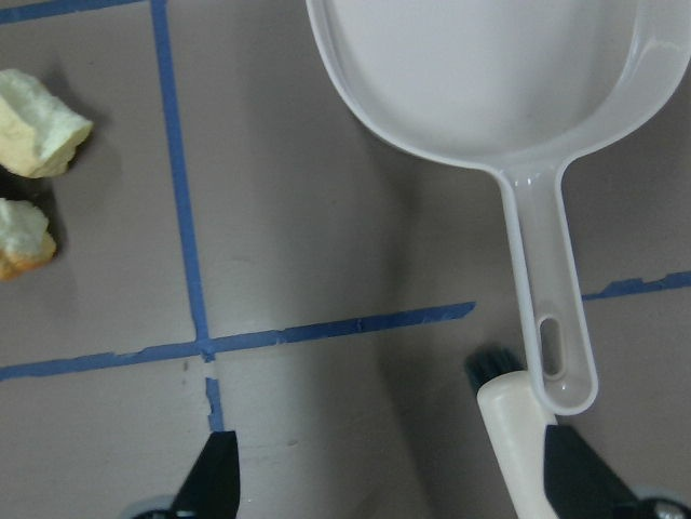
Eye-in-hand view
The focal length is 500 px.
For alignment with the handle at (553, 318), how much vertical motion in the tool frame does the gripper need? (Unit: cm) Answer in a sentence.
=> You need 1.7 cm up.
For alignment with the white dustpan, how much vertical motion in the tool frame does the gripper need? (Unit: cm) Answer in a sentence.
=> You need 15.0 cm up.
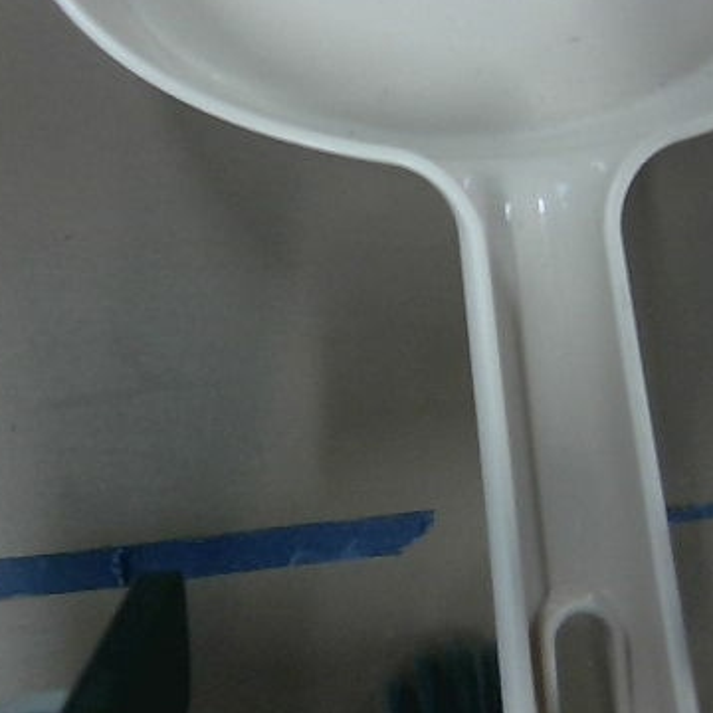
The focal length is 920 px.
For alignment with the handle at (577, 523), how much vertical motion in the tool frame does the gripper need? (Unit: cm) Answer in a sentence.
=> You need 1.2 cm up.
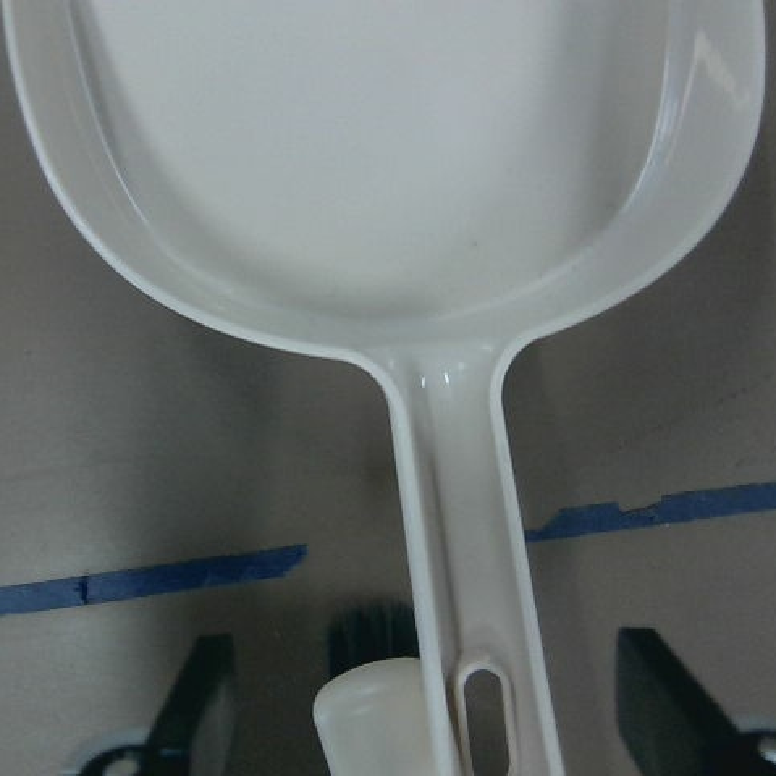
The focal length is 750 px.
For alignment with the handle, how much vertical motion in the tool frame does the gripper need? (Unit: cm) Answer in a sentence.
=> You need 1.8 cm up.
